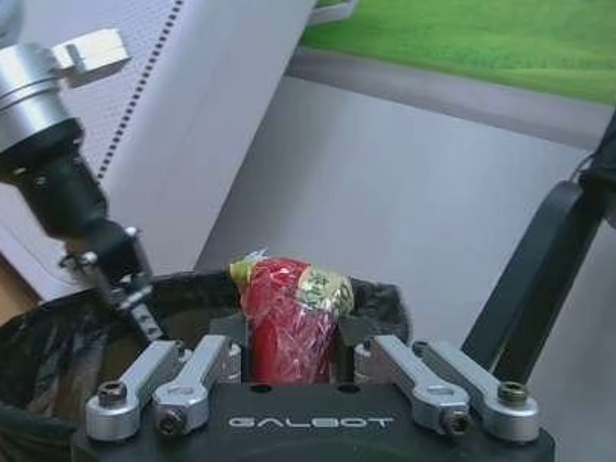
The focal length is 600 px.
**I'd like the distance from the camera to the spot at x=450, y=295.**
Depth: 115.1 cm.

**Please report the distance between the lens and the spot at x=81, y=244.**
About 37.7 cm.

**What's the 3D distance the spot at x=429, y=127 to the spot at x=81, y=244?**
I get 100.0 cm.

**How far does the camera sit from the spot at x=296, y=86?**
Looks like 152.2 cm.

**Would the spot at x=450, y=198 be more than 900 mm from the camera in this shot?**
Yes

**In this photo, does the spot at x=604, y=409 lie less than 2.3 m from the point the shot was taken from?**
Yes

